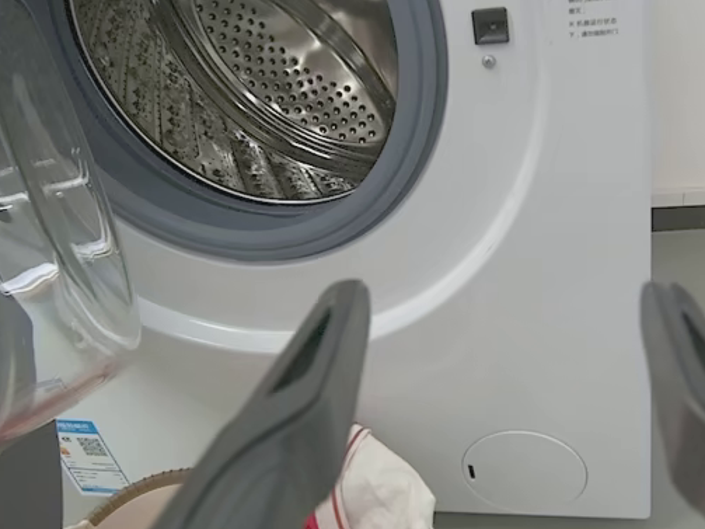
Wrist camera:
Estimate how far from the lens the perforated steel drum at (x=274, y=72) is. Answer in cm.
It's 91.2 centimetres away.
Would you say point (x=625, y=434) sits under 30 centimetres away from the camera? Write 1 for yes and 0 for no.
0
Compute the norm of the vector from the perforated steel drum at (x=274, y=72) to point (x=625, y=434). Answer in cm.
approx 62.0 centimetres
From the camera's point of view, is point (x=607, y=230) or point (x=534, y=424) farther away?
Point (x=534, y=424) is further.
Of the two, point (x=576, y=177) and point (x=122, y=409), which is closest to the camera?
Point (x=576, y=177) is closest.
